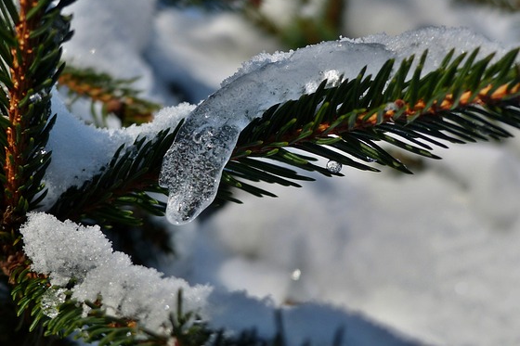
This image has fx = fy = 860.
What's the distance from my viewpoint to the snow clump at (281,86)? approx. 9.8 inches
